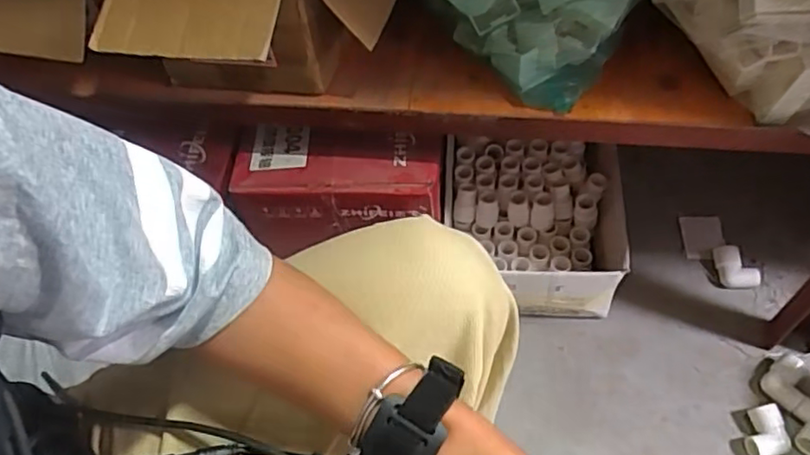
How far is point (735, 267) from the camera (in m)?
0.803
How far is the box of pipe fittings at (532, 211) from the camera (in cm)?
83.8
